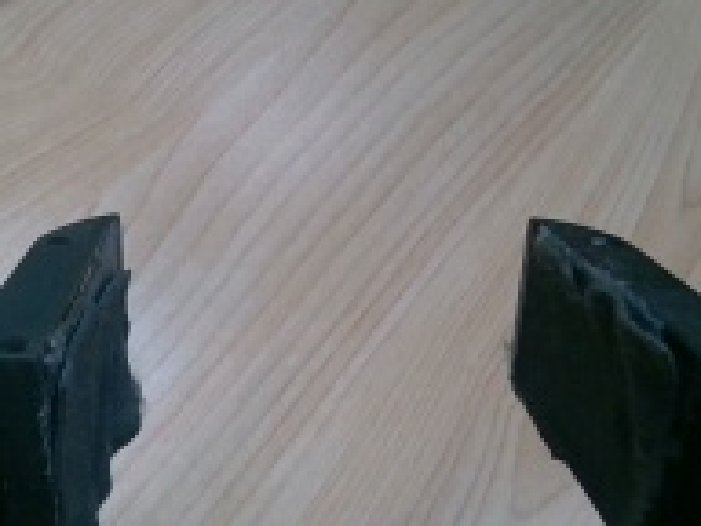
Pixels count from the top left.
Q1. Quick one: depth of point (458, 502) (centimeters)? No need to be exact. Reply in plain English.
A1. From where the picture was taken, point (458, 502) is about 19 centimeters away.

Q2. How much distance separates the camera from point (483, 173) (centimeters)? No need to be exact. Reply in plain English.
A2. The depth of point (483, 173) is 25 centimeters.

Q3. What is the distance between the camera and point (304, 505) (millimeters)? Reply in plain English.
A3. Point (304, 505) lies at roughly 180 millimeters from the camera.

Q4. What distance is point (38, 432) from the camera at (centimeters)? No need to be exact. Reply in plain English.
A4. Along the camera's viewing axis, point (38, 432) is 7 centimeters out.

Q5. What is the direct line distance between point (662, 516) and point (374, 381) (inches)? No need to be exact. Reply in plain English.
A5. Measured point to point, point (662, 516) and point (374, 381) are 5 inches apart.

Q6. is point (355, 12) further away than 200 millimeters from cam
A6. yes

